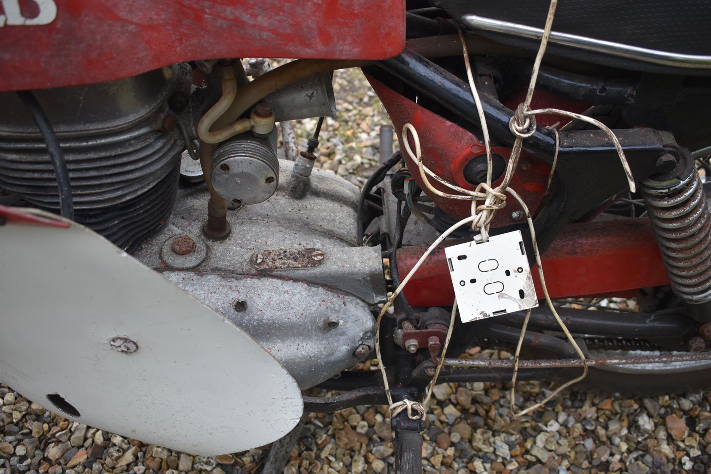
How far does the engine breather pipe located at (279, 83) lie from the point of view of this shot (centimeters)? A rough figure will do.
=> 95 centimeters or so.
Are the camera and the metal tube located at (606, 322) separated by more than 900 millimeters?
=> Yes
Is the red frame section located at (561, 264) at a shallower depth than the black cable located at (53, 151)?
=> No
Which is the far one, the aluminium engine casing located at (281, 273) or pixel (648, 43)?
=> The aluminium engine casing located at (281, 273).
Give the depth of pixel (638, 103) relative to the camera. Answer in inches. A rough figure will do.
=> That's 36 inches.
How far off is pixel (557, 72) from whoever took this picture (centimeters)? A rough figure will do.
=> About 93 centimeters.
